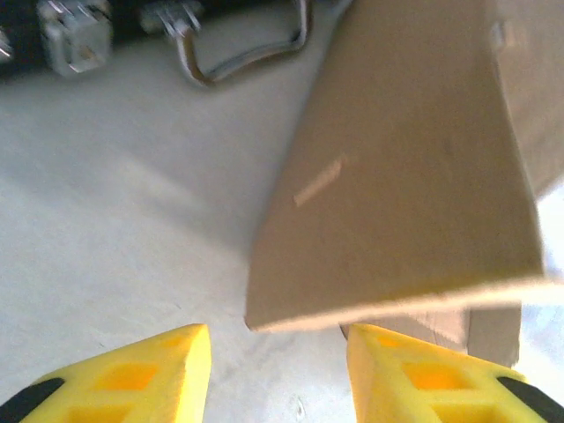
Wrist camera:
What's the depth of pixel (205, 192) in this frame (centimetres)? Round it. ~19 cm
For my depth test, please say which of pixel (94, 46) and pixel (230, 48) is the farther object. Pixel (230, 48)
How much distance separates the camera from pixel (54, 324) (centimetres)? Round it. ~15 cm
